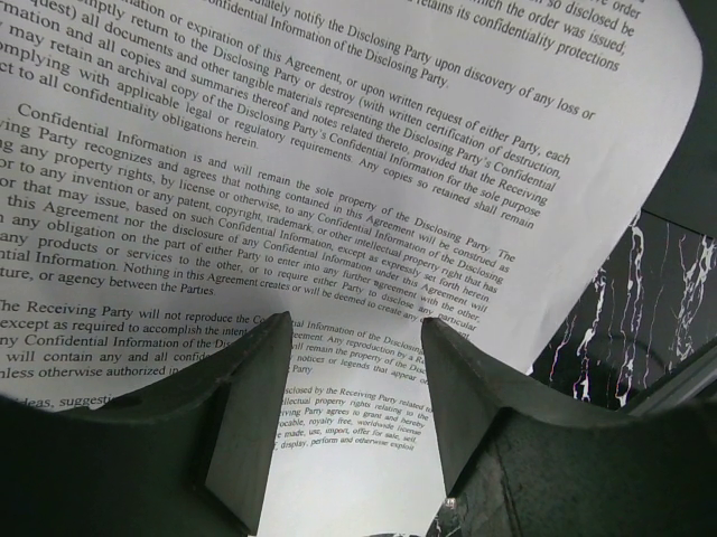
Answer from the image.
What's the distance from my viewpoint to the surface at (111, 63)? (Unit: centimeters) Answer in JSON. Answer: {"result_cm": 11.1}
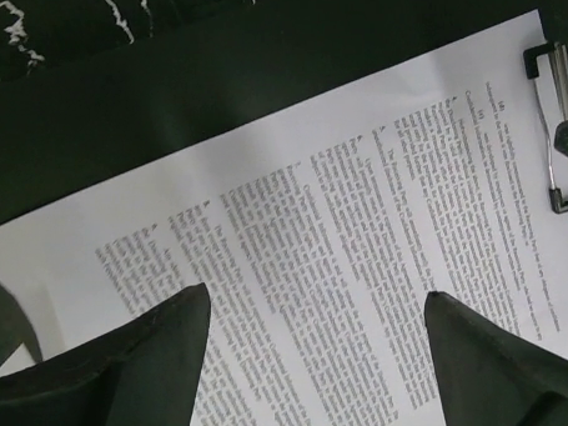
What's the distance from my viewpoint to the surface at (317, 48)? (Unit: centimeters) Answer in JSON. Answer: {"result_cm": 23.1}
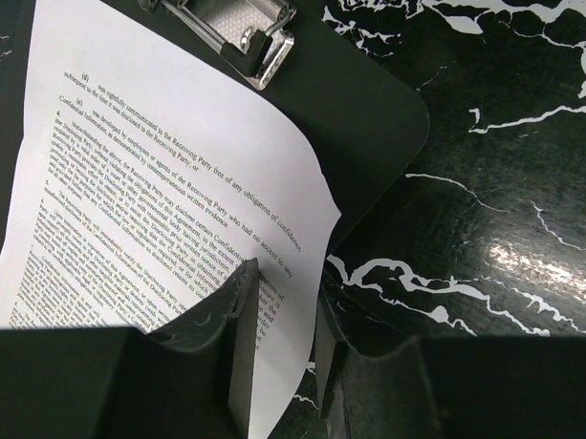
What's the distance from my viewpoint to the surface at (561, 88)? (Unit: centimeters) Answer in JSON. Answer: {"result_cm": 14.6}
